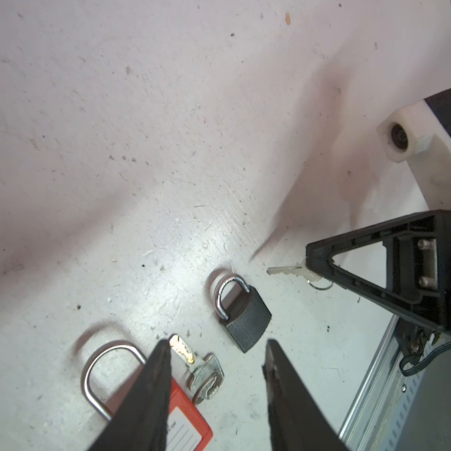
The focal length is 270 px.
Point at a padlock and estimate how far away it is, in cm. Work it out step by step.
Location: (245, 319)
Endpoints: (222, 324), (259, 296)
Apparent size = sqrt((259 - 222)**2 + (324 - 296)**2) = 46 px
Physical size ~ 3.1 cm
Depth = focal length * physical size / apparent size = 270 * 3.1 / 46 = 18.2 cm
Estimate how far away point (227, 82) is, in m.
0.177
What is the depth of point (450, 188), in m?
0.184
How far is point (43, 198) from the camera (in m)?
0.125
